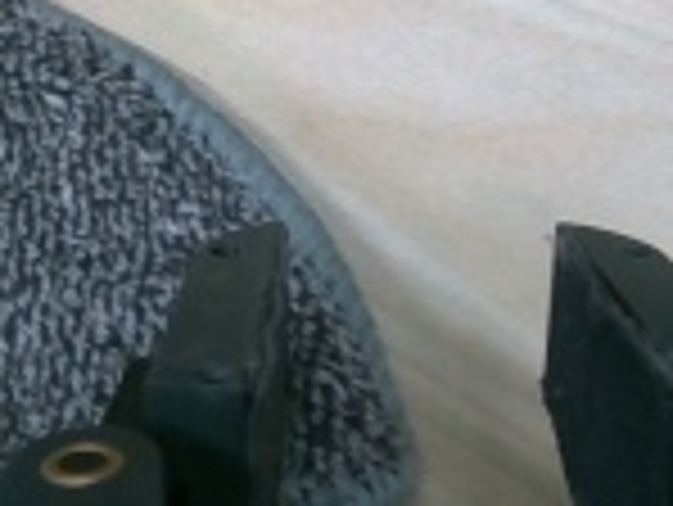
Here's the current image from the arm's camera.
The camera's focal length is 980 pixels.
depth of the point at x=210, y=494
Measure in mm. 73 mm
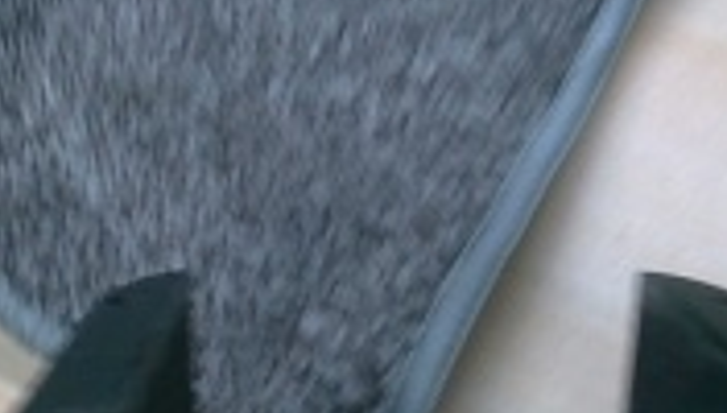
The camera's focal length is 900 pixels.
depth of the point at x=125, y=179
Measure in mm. 172 mm
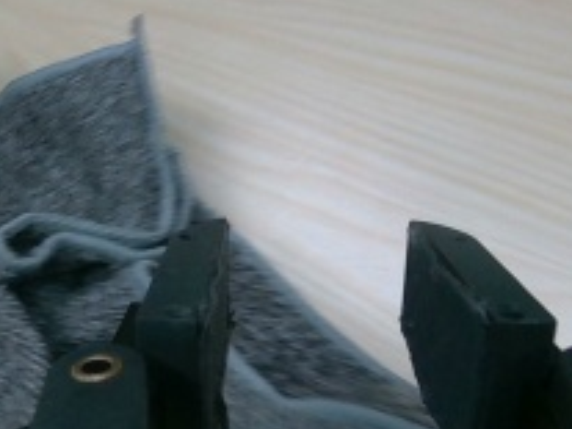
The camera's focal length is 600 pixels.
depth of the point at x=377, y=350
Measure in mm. 206 mm
